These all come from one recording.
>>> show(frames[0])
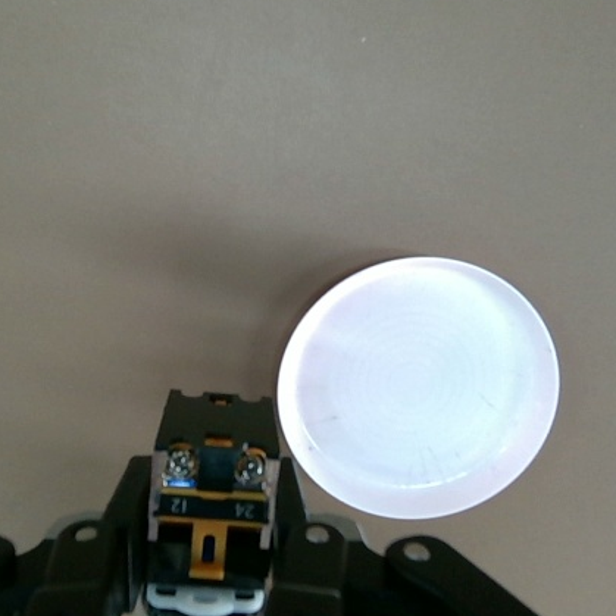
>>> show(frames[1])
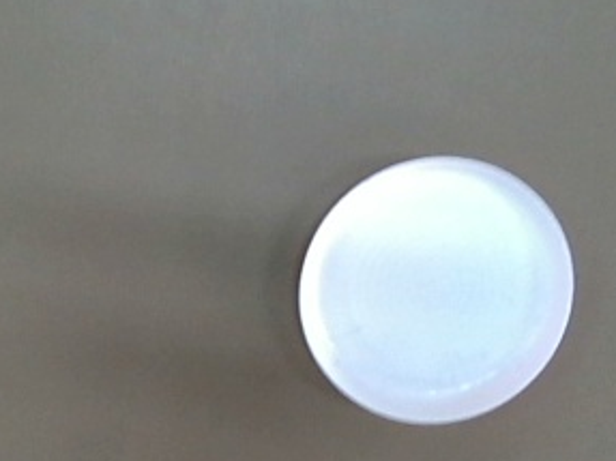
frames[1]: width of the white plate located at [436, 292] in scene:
186 millimetres
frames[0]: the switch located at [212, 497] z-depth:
124 millimetres
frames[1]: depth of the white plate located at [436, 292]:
576 millimetres
